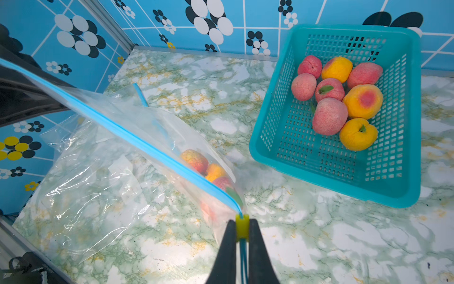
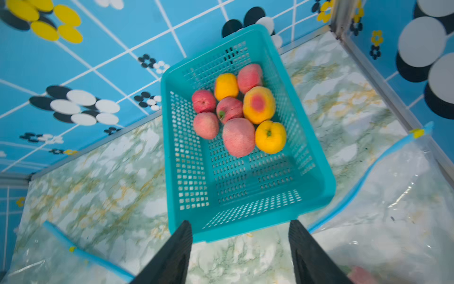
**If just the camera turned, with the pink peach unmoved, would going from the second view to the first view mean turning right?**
No

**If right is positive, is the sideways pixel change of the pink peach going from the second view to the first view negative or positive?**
Positive

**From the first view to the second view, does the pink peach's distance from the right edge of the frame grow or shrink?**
Grow

